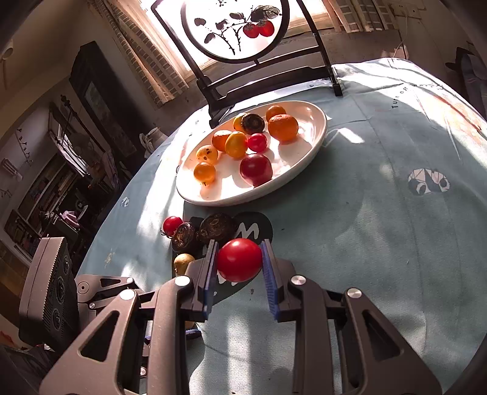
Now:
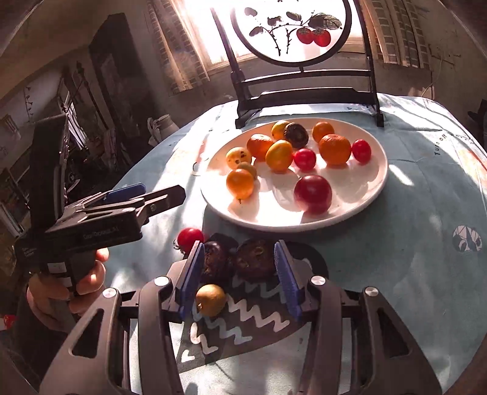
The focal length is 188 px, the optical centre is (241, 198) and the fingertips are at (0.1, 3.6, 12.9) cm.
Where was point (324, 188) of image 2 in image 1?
[262, 162]
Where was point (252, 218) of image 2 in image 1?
[215, 198]
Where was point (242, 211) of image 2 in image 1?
[208, 195]
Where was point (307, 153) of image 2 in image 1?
[258, 137]
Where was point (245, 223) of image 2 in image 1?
[206, 202]
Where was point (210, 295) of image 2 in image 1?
[182, 260]
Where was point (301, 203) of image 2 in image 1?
[247, 179]
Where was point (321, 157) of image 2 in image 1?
[272, 137]
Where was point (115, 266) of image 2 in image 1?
[123, 262]
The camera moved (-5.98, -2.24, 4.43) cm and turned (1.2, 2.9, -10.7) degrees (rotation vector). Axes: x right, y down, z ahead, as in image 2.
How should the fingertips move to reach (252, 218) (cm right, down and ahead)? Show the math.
In image 1: (215, 198)
Lens distortion: small
Without the rotation = (215, 198) rotated by (-1.2, -2.9, 10.7) degrees = (205, 196)
Parallax in x = 205 − 252 = -47 px
Pixels from centre = 205 − 241 = -36 px
Depth = (focal length × move right − pixels from centre × move ahead) ÷ parallax = (188 × (-5.98) − (-36) × 4.43) ÷ (-47) = (-1124.24 − (-159.48)) ÷ (-47) = -964.76 ÷ (-47) = 20.5 cm
Right of the camera = (x − centre x) × depth ÷ focal length = (252 − 241) × 20.5 ÷ 188 = 1.2 cm
Down from the camera = (y − centre y) × depth ÷ focal length = (218 − 198) × 20.5 ÷ 188 = 2.2 cm
From the fingertips = (right, down, depth) − fingertips = (1.2, 2.2, 20.5) − (0.1, 3.6, 12.9) = (1.1, -1.4, 7.6) cm
Would the fingertips close on that exact spot? no
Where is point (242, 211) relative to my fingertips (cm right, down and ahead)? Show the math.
In image 1: (208, 195)
Lens distortion: small
Without the rotation = (208, 195) rotated by (-1.2, -2.9, 10.7) degrees = (199, 192)
Parallax in x = 199 − 242 = -43 px
Pixels from centre = 199 − 241 = -42 px
Depth = (focal length × move right − pixels from centre × move ahead) ÷ parallax = (188 × (-5.98) − (-42) × 4.43) ÷ (-43) = (-1124.24 − (-186.06)) ÷ (-43) = -938.18 ÷ (-43) = 21.8 cm
Right of the camera = (x − centre x) × depth ÷ focal length = (242 − 241) × 21.8 ÷ 188 = 0.1 cm
Down from the camera = (y − centre y) × depth ÷ focal length = (211 − 198) × 21.8 ÷ 188 = 1.5 cm
From the fingertips = (right, down, depth) − fingertips = (0.1, 1.5, 21.8) − (0.1, 3.6, 12.9) = (0.0, -2.1, 8.9) cm
Would the fingertips close on that exact spot? no
